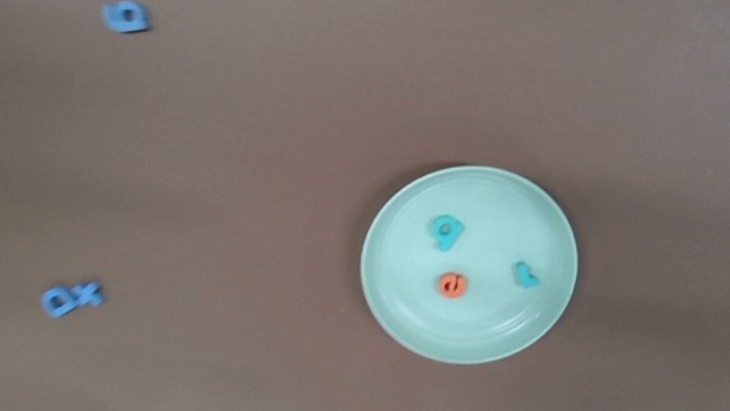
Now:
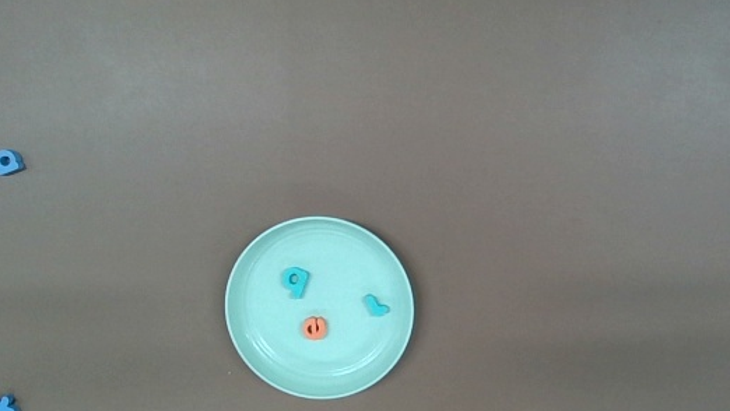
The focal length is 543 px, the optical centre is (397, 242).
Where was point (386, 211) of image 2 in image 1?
[570, 175]
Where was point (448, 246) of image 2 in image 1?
[626, 229]
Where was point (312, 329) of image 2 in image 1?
[450, 286]
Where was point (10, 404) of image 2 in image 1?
[96, 292]
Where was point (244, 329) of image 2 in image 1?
[375, 272]
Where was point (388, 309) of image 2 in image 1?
[537, 282]
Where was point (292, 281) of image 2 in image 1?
[443, 232]
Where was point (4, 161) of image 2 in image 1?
[127, 15]
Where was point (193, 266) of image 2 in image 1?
[330, 188]
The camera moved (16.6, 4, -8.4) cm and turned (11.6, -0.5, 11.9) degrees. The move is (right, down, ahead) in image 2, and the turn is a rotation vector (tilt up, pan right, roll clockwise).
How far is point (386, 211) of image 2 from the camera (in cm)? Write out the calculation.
In image 1: (570, 175)
Lens distortion: small
Corrected for the turn = (570, 175) rotated by (-11.6, 0.5, -11.9) degrees = (567, 250)
Parallax in x = 567 - 386 = 181 px
Pixels from centre = 567 - 397 = 170 px
Depth = (focal length * move right - pixels from centre * move ahead) / parallax = (543 * 16.6 - 170 * (-8.4)) / 181 = (9013.8 - (-1428)) / 181 = 10441.8 / 181 = 57.7 cm
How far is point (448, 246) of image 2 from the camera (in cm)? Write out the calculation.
In image 1: (626, 229)
Lens distortion: small
Corrected for the turn = (626, 229) rotated by (-11.6, 0.5, -11.9) degrees = (637, 291)
Parallax in x = 637 - 448 = 189 px
Pixels from centre = 637 - 397 = 240 px
Depth = (focal length * move right - pixels from centre * move ahead) / parallax = (543 * 16.6 - 240 * (-8.4)) / 189 = (9013.8 - (-2016)) / 189 = 11029.8 / 189 = 58.4 cm
